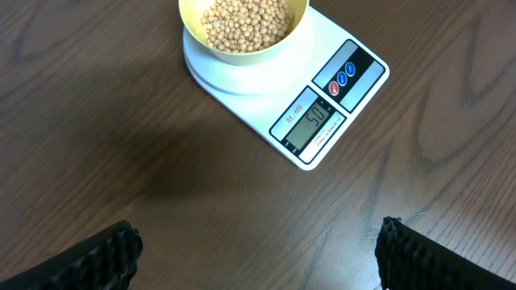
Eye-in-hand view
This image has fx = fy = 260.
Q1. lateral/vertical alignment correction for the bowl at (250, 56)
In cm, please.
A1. left: 0.7; up: 4.1

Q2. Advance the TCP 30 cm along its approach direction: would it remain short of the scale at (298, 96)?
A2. No.

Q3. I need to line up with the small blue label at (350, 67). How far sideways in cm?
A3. right: 10.0

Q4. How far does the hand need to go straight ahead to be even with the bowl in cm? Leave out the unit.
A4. 17.2

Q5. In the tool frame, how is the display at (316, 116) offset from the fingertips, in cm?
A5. right: 6.1; down: 2.2; forward: 19.2

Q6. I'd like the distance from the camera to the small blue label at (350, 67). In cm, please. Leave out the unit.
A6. 28.6

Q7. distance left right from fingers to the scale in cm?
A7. right: 4.2

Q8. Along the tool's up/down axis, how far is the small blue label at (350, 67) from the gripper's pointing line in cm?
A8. up: 2.3

